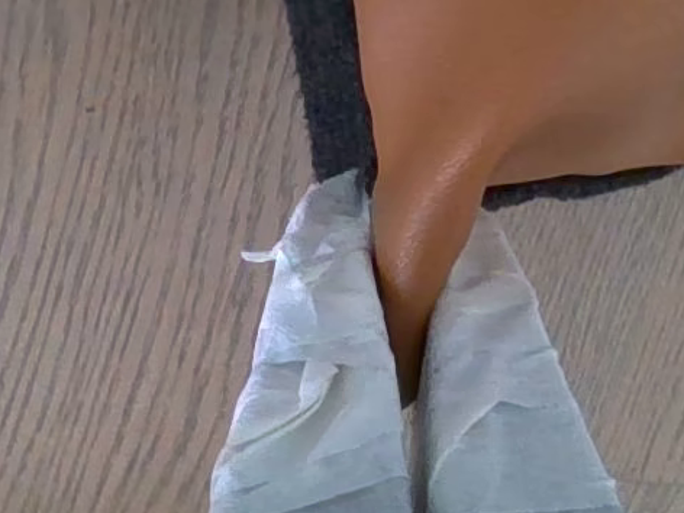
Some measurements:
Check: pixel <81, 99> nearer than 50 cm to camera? Yes
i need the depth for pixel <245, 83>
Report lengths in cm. Roughly 30.6 cm
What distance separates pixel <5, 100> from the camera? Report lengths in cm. Roughly 28.5 cm
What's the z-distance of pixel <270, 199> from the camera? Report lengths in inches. Roughly 12.6 in
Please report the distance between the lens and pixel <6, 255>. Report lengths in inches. Roughly 11.8 in
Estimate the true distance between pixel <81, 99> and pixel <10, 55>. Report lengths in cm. Roughly 2.4 cm
